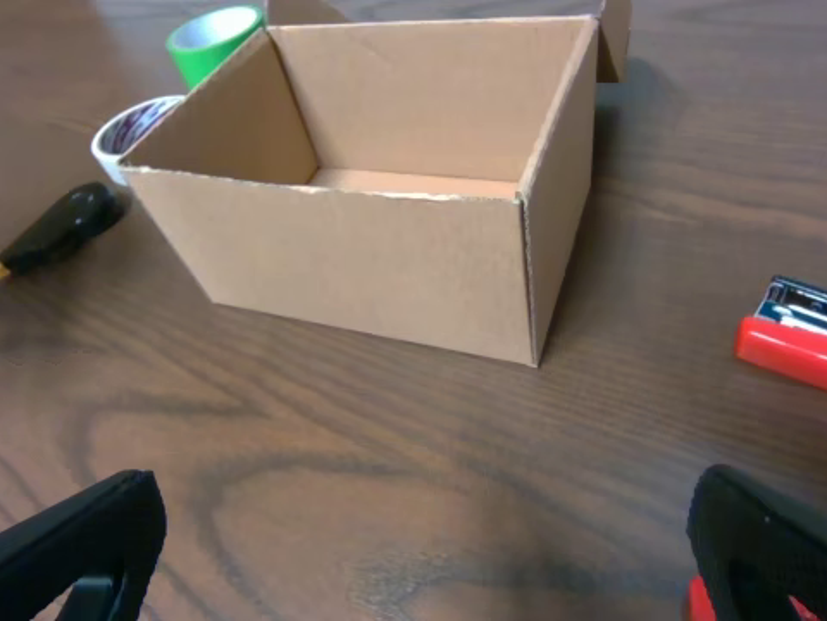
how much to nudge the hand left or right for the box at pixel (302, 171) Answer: Should be 8.2 cm left.
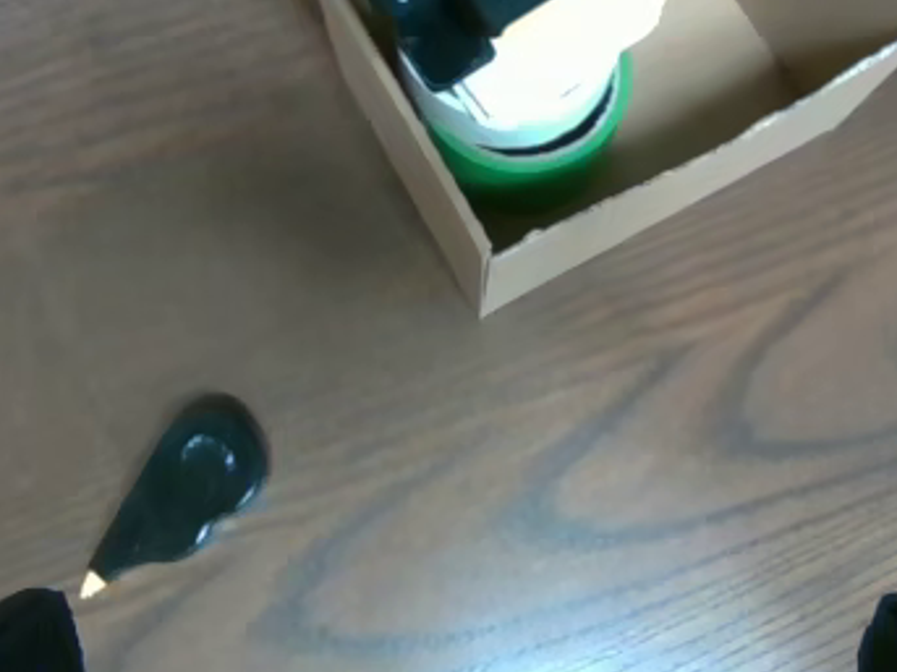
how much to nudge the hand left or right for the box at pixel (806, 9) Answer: Should be 15.0 cm right.
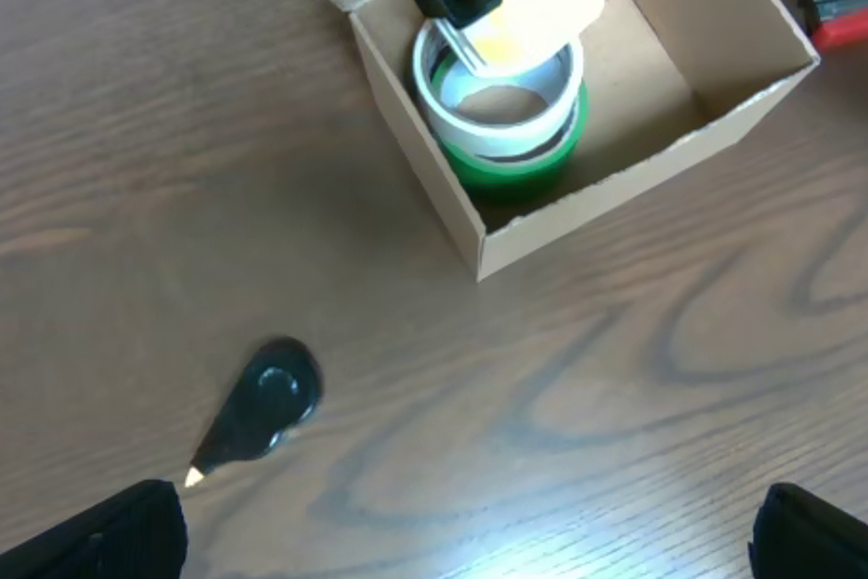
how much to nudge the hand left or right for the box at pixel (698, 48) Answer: Should be 14.4 cm right.
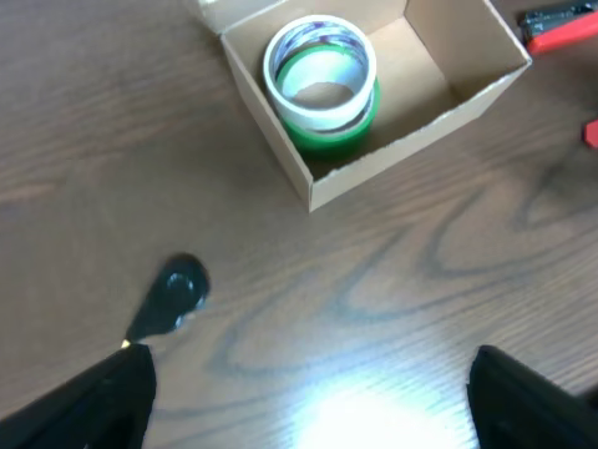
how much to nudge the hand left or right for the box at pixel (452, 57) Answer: Should be 13.4 cm right.
